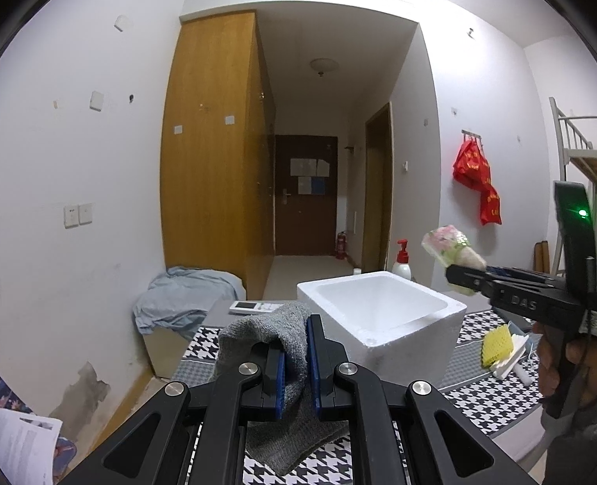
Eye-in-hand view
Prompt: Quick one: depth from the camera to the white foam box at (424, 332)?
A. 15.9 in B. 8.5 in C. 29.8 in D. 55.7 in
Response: B. 8.5 in

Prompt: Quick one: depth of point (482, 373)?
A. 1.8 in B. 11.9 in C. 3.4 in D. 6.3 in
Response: B. 11.9 in

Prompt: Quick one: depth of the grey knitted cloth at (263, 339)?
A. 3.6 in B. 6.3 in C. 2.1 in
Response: A. 3.6 in

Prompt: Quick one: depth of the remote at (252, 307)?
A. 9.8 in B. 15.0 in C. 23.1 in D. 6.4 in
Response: C. 23.1 in

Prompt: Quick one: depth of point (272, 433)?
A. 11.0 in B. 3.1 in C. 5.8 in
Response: B. 3.1 in

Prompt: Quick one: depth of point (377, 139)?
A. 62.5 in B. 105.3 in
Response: B. 105.3 in

